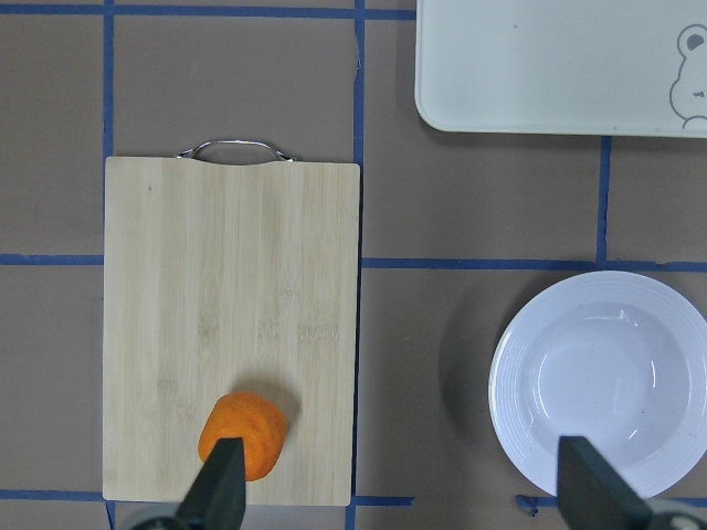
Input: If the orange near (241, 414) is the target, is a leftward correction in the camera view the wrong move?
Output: No.
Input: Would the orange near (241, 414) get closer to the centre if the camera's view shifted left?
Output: Yes.
